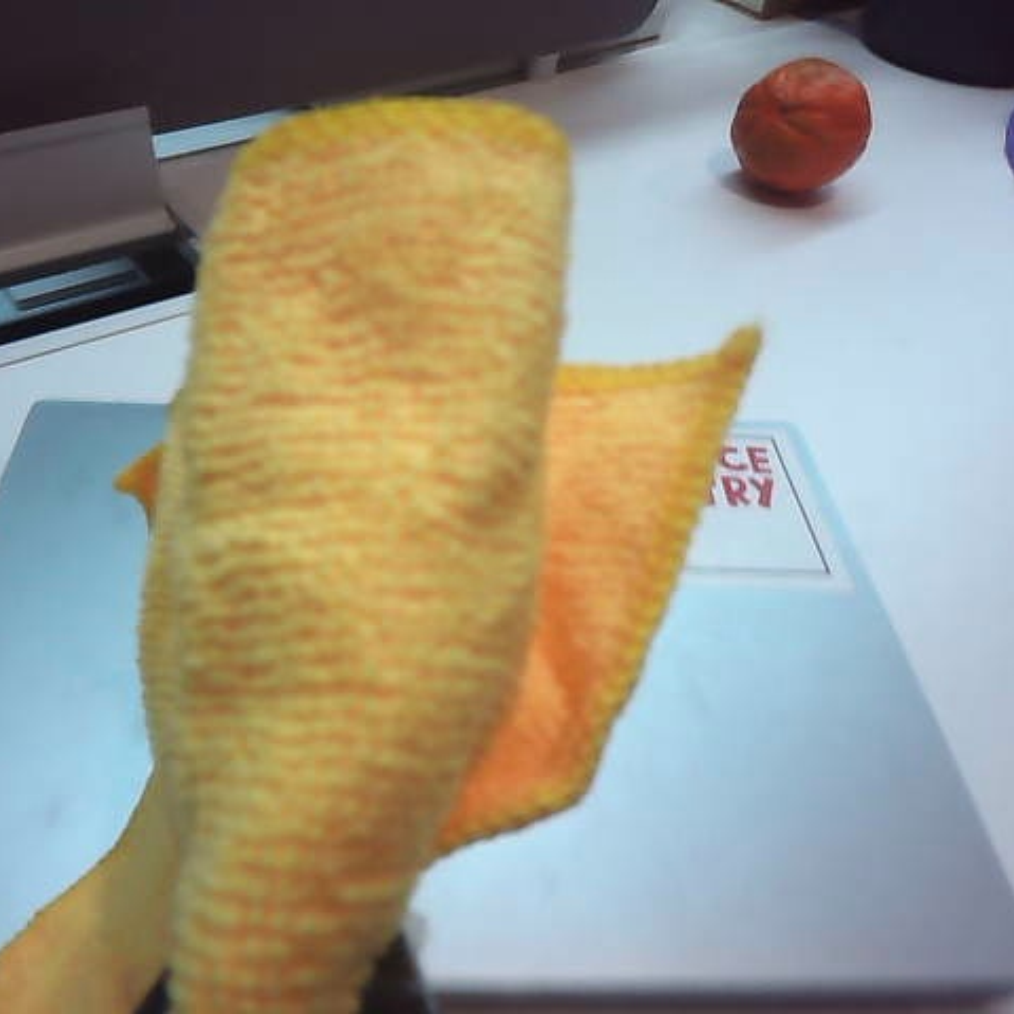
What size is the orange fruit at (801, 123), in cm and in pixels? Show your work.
Real size ≈ 7.1 cm
Edges: (779, 68), (825, 182)
Size in pixels = √((825 − 779)² + (182 − 68)²) = 123 px
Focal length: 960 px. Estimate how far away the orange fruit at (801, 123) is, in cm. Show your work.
Depth = focal length × real size / size in pixels = 960 × 7.1 / 123 = 55.4 cm
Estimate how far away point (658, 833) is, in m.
0.276
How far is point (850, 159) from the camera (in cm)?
57.1
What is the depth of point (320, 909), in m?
0.072
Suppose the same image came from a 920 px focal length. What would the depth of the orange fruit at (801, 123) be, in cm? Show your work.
Depth = focal length × real size / size in pixels = 920 × 7.1 / 123 = 53.1 cm
